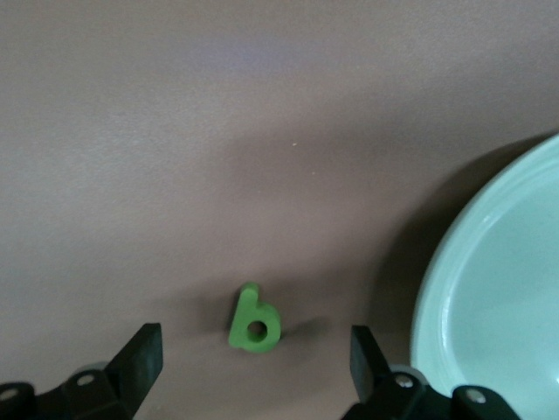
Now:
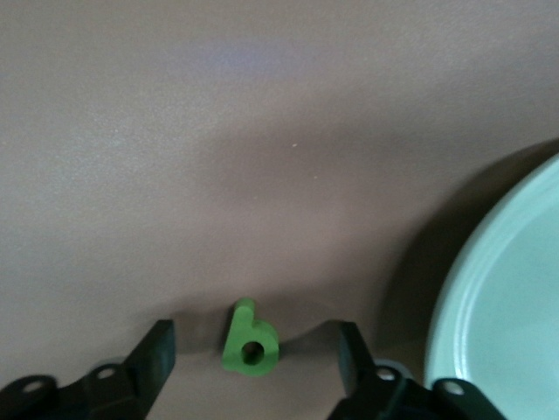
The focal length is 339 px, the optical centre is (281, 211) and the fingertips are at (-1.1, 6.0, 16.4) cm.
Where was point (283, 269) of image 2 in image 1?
[284, 255]
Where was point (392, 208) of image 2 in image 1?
[382, 201]
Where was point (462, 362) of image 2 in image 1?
[445, 340]
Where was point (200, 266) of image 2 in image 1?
[209, 253]
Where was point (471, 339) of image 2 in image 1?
[453, 320]
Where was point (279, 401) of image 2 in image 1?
[281, 375]
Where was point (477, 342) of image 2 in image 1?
[459, 322]
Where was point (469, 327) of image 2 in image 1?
[451, 308]
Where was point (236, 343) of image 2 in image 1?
[242, 322]
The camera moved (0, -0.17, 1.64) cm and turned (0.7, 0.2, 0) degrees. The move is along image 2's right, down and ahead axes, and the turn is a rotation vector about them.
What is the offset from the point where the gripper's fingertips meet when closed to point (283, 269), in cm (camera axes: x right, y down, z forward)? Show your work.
Match in image 1: (284, 255)
Lens distortion: small, but the shift is too small to rely on once the turn is undone
Estimated depth ≈ 14.9 cm
Right of the camera = (x - centre x) · depth / focal length = (283 - 281) · 14.9 / 339 = 0.1 cm
Down from the camera = (y - centre y) · depth / focal length = (269 - 211) · 14.9 / 339 = 2.5 cm
Offset = (right, down, depth) - fingertips = (0.1, 2.5, 14.9) - (-1.1, 6.0, 16.4) = (1.2, -3.5, -1.5) cm
Between the fingers? no
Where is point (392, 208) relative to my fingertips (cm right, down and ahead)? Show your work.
Match in image 1: (382, 201)
Lens distortion: small
With the camera's turn undone = (382, 201) rotated by (-0.7, -0.2, 0) degrees = (381, 205)
Parallax in x = 381 - 392 = -11 px
Pixels from centre = 381 - 281 = 100 px
Depth = (focal length · move right - pixels from centre · move ahead) / parallax = (339 · 0 - 100 · 1.64) / (-11) = (0 - 164) / (-11) = -164 / (-11) = 14.9 cm
Right of the camera = (x - centre x) · depth / focal length = (392 - 281) · 14.9 / 339 = 4.9 cm
Down from the camera = (y - centre y) · depth / focal length = (208 - 211) · 14.9 / 339 = -0.1 cm
Offset = (right, down, depth) - fingertips = (4.9, -0.1, 14.9) - (-1.1, 6.0, 16.4) = (6.0, -6.1, -1.5) cm
Between the fingers? no
